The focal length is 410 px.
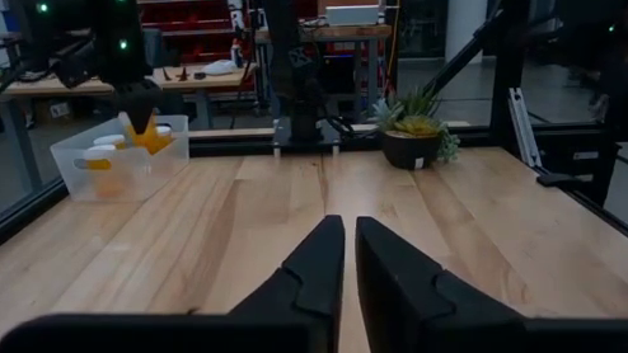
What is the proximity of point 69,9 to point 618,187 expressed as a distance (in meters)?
2.730

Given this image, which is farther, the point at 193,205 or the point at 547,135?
the point at 547,135

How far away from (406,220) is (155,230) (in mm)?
309

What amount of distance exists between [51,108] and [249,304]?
4.229m

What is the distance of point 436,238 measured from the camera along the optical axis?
0.466 meters

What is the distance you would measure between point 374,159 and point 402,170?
71 millimetres

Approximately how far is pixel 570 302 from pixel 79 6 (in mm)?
583

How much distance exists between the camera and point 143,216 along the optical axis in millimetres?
549

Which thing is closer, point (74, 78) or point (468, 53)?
point (74, 78)

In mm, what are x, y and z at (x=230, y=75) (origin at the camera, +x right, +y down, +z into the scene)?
(-415, -505, 2047)

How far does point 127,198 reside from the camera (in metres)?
0.596

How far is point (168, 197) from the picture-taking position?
1.978ft

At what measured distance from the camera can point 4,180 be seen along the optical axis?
2.746 metres

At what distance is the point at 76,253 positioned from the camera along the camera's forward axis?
470 millimetres

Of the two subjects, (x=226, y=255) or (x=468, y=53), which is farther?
(x=468, y=53)

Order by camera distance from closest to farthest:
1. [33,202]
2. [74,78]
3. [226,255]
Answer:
[226,255], [74,78], [33,202]

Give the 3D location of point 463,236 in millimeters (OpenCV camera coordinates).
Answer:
(170, 68, 467)

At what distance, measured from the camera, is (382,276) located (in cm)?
8.0

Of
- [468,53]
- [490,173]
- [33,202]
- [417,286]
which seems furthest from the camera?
[468,53]

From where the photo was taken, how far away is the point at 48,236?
508mm

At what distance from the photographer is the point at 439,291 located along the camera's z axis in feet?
0.217

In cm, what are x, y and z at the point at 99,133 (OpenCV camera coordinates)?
(-35.1, -7.0, 67.4)

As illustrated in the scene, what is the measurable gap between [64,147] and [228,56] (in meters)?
3.049
